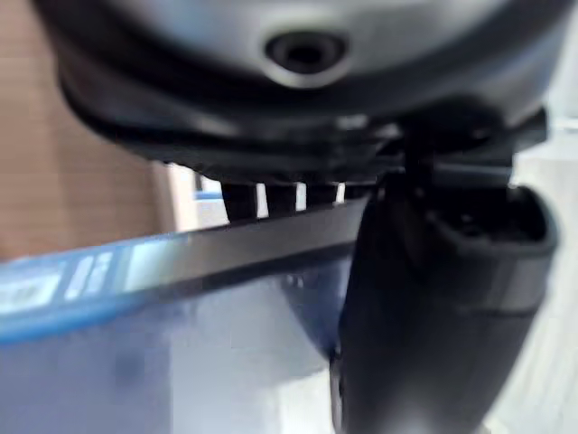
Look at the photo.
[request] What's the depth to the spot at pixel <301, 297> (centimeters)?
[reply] ~8.6 centimeters.
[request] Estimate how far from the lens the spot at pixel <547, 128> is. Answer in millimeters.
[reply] ~45 millimeters.
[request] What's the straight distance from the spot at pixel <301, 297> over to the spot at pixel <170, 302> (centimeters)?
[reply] ~3.8 centimeters.
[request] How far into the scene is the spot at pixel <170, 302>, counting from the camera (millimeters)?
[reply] ~70 millimeters.
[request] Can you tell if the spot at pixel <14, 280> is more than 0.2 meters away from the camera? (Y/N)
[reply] N.
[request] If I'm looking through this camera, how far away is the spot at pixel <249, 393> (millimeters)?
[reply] ~106 millimeters.
